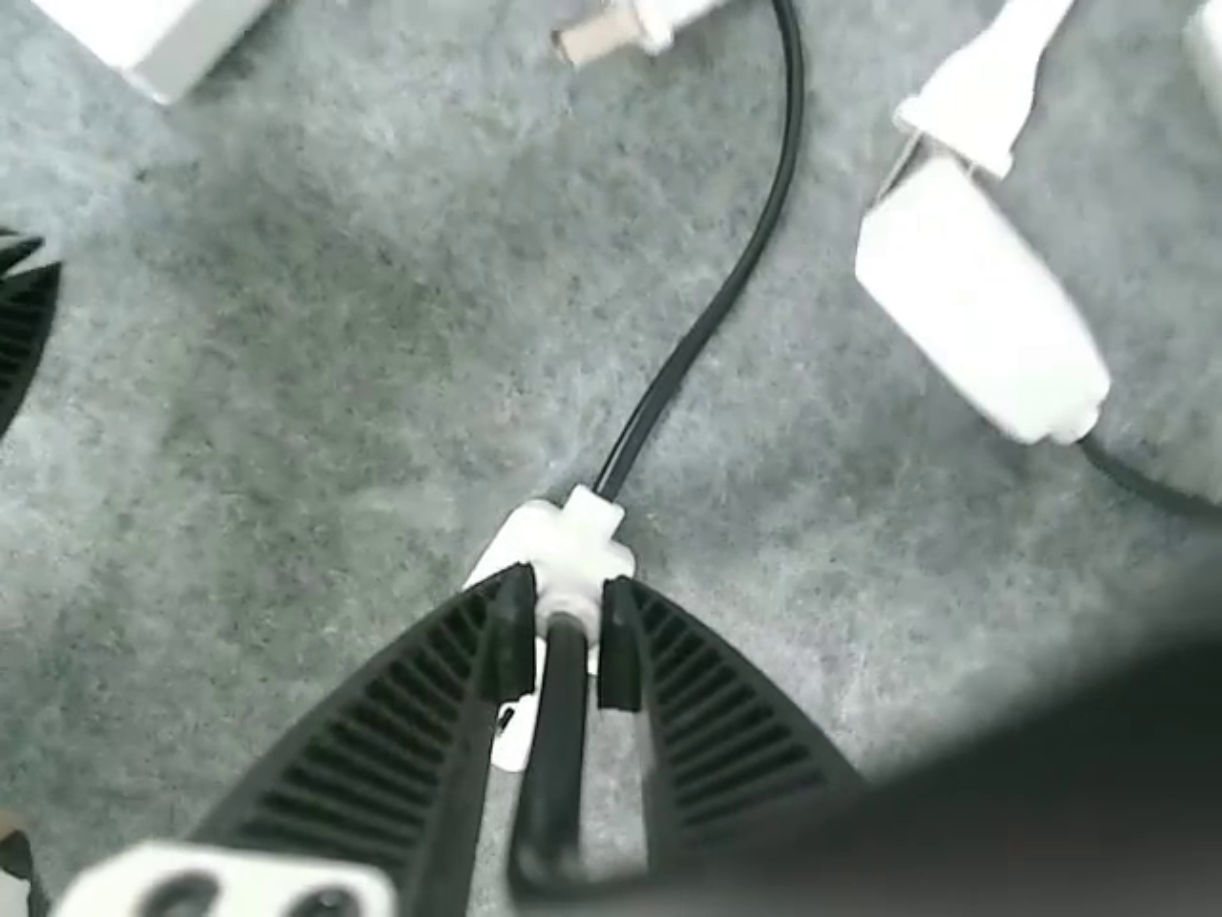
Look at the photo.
Say the depth of the white plug at pixel 944,262.
Options: 32.3 cm | 22.1 cm | 10.3 cm | 15.1 cm
15.1 cm

Longest side of the white plug at pixel 944,262 — how long?
Options: 4.1 cm | 5.8 cm | 8.4 cm
5.8 cm

